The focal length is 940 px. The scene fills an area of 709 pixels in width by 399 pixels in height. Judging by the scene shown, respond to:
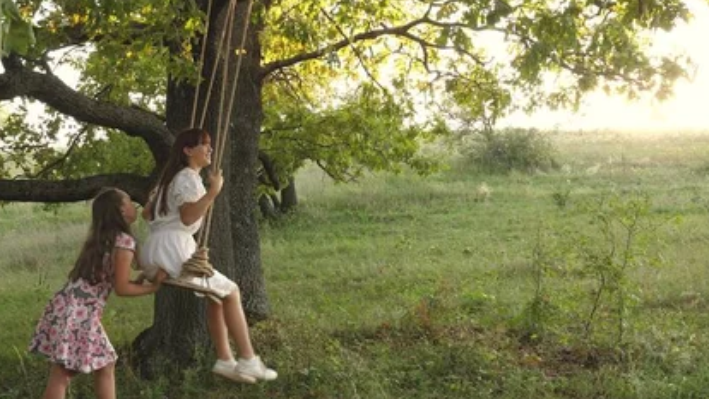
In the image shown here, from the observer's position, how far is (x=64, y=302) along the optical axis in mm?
6996

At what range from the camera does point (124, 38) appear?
29.8 feet

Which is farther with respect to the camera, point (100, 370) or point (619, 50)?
point (619, 50)

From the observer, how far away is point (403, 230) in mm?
21454

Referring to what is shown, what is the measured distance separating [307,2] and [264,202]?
13259 mm

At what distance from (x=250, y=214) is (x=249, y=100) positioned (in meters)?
1.47

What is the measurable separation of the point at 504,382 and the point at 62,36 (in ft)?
19.8

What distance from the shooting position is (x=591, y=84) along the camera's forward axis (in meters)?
11.7

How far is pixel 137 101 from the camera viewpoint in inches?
616

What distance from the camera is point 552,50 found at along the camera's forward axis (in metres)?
10.1

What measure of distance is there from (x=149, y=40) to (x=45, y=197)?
7.25 feet

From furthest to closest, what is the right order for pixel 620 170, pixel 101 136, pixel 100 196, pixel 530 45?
pixel 620 170 > pixel 101 136 > pixel 530 45 > pixel 100 196

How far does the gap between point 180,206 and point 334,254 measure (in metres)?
11.6

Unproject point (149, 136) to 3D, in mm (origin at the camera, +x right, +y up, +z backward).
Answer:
(-2082, 645, -9449)

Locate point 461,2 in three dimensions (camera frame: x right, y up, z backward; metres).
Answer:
(1.12, 2.07, -9.90)

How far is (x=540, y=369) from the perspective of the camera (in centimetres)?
940

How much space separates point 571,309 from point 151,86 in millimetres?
7315

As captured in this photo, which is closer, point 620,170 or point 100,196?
point 100,196

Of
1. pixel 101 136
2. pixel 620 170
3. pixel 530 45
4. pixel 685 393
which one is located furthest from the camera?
pixel 620 170

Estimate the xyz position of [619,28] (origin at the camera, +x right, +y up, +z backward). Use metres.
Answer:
(2.86, 1.85, -10.29)

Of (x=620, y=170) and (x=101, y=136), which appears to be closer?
(x=101, y=136)

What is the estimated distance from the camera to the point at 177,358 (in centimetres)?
966

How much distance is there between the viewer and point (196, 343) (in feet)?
31.9
